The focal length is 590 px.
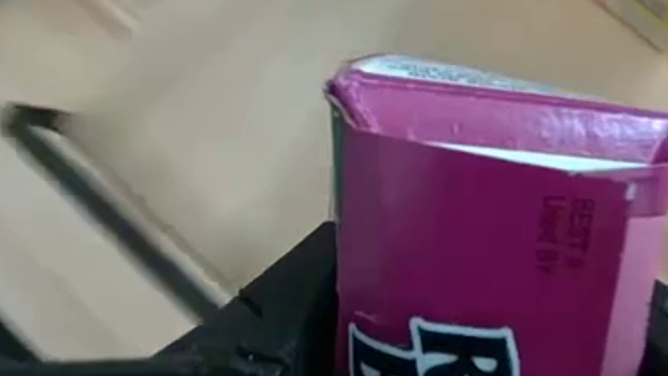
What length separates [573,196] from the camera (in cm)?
6.0

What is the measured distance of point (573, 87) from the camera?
0.221 m

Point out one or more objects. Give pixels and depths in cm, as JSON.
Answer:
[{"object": "box", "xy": [511, 107], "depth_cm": 6.2}]

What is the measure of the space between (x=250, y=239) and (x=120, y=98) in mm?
86

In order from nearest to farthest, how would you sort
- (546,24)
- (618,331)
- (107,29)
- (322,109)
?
(618,331) < (546,24) < (322,109) < (107,29)

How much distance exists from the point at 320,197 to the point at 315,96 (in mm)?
42

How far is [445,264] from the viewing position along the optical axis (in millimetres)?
65

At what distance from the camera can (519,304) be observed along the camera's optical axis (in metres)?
0.063

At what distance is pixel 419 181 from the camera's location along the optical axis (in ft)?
0.209

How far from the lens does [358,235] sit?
0.223 ft

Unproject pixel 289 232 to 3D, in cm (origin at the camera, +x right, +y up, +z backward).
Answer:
(-1.8, -1.8, -25.3)

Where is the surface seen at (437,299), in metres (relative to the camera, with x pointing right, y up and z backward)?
(0.012, -0.012, -0.066)

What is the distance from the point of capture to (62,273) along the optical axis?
1.492 ft

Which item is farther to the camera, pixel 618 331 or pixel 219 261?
pixel 219 261

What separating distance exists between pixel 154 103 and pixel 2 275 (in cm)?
28.0

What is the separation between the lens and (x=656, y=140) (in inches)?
2.38

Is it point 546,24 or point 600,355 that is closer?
point 600,355
